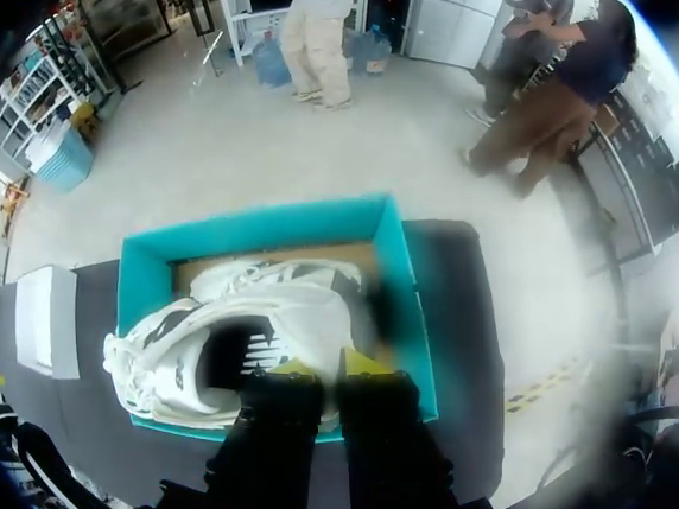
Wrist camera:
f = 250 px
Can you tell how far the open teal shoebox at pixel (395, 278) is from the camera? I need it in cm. 33.1
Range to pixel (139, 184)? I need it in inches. 52.9
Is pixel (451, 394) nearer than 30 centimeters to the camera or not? Nope
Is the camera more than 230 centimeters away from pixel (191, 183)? Nope
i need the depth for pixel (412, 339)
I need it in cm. 29.0
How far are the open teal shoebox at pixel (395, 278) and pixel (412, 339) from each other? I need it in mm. 86
